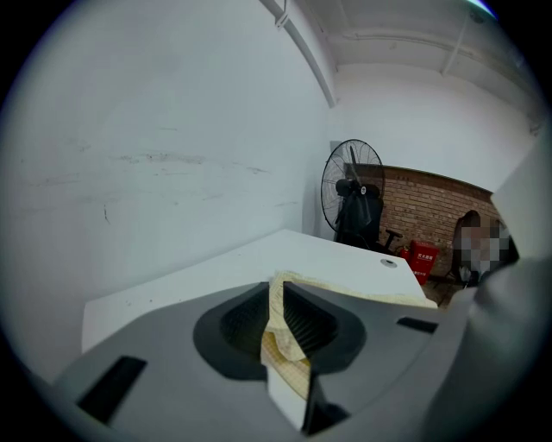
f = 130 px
Q: Tell which is farther away: the spot at pixel x=176, y=272 or the spot at pixel x=218, y=157.
A: The spot at pixel x=218, y=157.
Q: Can you tell me which is farther away, the spot at pixel x=335, y=168 or the spot at pixel x=373, y=297?
A: It would be the spot at pixel x=335, y=168.
Q: I'd like the distance from the camera to the spot at pixel x=374, y=224. [centimeters]
A: About 130.6 cm from the camera.
Q: If I'm looking through this camera, how far away is the spot at pixel x=303, y=264 (centimeters)?
A: The depth is 38.7 cm.
